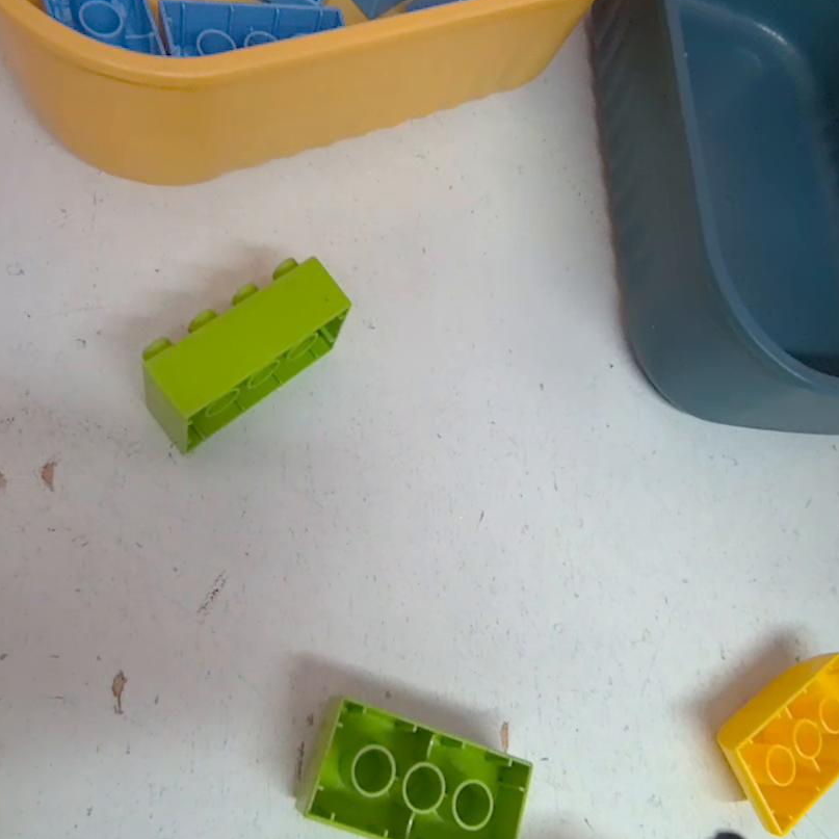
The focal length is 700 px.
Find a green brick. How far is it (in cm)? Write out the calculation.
Pixel: (398, 783)
Endpoints: (319, 755), (520, 822)
Size in pixels = sqrt((520 - 319)^2 + (822 - 755)^2) = 212 px
Real size ≈ 6.4 cm
Distance = focal length * real size / size in pixels = 700 * 6.4 / 212 = 21.1 cm
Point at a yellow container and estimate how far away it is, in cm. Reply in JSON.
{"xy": [169, 121], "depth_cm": 20.4}
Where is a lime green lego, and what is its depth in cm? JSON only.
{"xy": [238, 355], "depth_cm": 20.5}
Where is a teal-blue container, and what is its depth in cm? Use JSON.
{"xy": [814, 272], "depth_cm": 34.6}
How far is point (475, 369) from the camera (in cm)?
26.9
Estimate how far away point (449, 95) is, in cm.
27.7
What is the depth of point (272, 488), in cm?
23.1
